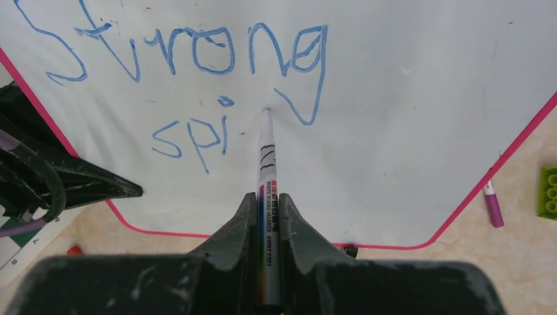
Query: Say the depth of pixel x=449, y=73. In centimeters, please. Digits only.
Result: 16.5
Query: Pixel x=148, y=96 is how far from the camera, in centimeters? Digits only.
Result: 19.1
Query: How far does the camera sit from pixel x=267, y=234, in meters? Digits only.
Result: 0.105
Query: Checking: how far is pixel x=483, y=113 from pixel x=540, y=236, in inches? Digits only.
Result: 11.3
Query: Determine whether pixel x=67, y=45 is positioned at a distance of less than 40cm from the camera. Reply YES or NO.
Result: YES.
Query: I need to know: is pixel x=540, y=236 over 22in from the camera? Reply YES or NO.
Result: NO.
